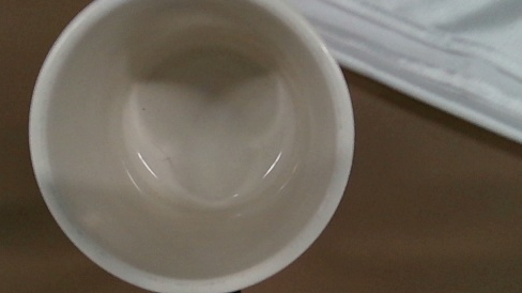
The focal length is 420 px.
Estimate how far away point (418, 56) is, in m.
0.264
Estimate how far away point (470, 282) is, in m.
0.277
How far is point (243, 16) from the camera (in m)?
0.141
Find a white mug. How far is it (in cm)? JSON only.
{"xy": [192, 126], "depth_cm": 19.5}
